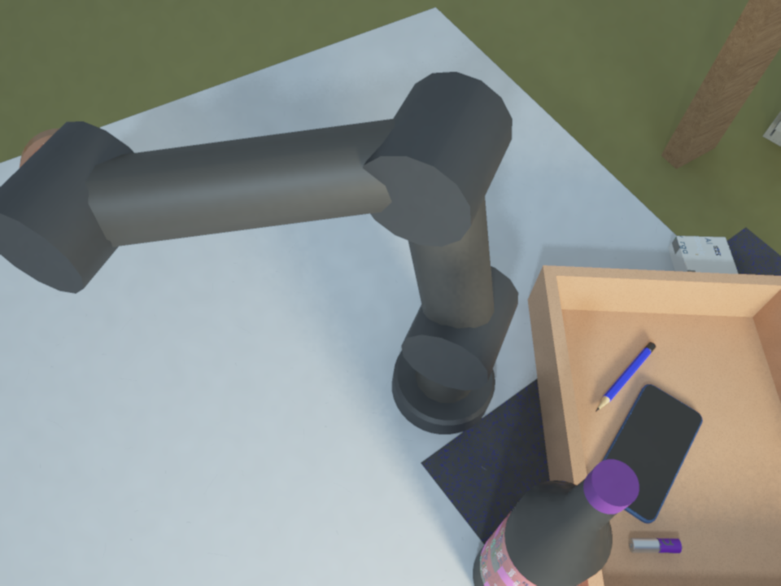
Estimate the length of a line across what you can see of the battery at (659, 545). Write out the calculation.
Physical span ~ 5.4 cm
Endpoints: (629, 545), (681, 545)
Apparent span = 681 - 629 = 52 px
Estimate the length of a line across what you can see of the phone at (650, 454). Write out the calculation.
Physical span ~ 7.4 cm
Endpoints: (615, 437), (679, 469)
Apparent span = sqrt((679 - 615)**2 + (469 - 437)**2) = 72 px
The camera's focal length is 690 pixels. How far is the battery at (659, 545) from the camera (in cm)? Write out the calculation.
Distance = focal length * physical span / apparent span = 690 * 5.4 / 52 = 71.7 cm
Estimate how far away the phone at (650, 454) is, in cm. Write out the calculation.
Distance = focal length * physical span / apparent span = 690 * 7.4 / 72 = 70.9 cm
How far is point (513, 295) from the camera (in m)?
0.665
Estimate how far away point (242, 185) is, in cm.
47.9
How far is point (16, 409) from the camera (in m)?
0.743
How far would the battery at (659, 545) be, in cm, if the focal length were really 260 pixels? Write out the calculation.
Distance = focal length * physical span / apparent span = 260 * 5.4 / 52 = 27.0 cm
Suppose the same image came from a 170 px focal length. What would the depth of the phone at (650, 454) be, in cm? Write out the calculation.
Distance = focal length * physical span / apparent span = 170 * 7.4 / 72 = 17.5 cm
